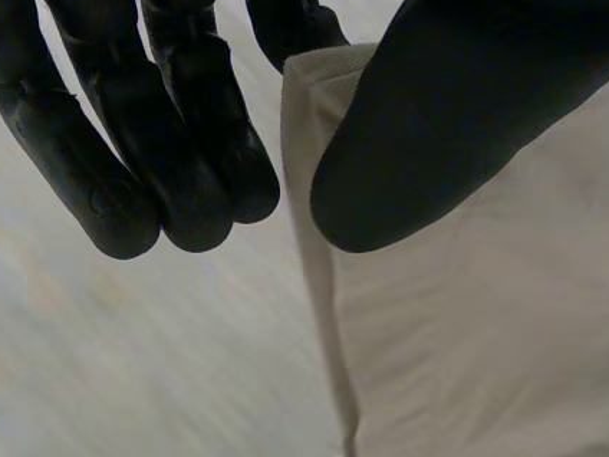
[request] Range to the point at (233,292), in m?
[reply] About 0.584 metres.
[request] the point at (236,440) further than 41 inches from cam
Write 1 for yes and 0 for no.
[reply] 0
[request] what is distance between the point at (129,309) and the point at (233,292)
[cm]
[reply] 10.7 centimetres
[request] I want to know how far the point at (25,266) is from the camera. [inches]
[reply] Looks like 21.4 inches.
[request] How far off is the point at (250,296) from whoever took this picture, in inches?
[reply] Close to 23.1 inches.
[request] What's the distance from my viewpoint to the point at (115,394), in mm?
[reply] Approximately 545 millimetres.
